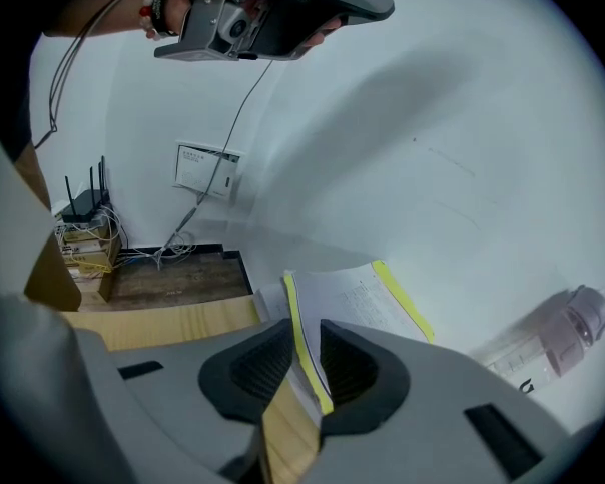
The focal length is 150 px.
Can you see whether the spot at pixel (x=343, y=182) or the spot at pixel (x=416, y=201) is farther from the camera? The spot at pixel (x=343, y=182)
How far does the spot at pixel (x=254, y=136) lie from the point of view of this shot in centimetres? 64.6 cm
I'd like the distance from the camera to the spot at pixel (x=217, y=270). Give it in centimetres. 92.0 cm
